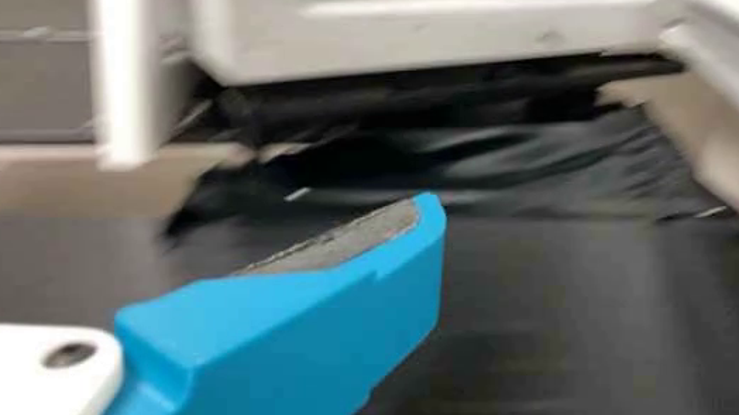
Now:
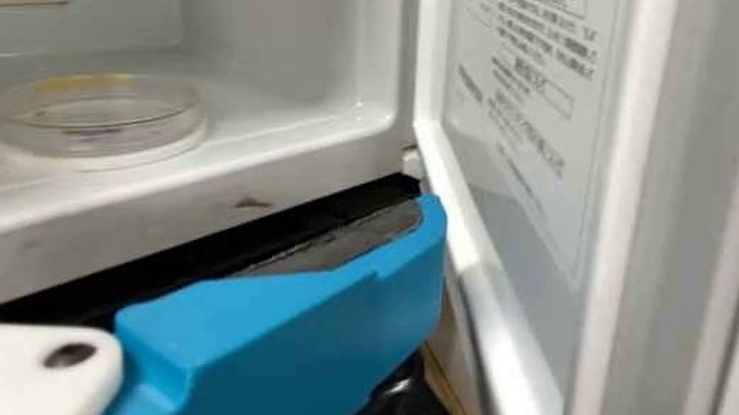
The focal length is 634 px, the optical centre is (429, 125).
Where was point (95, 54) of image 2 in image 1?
out of view
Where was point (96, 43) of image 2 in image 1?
out of view
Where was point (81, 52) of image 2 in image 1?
out of view
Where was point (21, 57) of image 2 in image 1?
out of view
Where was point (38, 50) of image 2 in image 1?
out of view
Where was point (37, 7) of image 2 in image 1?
out of view
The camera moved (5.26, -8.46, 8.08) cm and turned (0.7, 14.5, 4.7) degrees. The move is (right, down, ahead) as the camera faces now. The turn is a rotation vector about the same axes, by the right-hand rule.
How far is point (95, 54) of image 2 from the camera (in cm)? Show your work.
In image 1: out of view, so can't triangulate
Depth ~ 44.2 cm
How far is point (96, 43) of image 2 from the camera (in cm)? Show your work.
In image 1: out of view, so can't triangulate
Depth ~ 44.5 cm
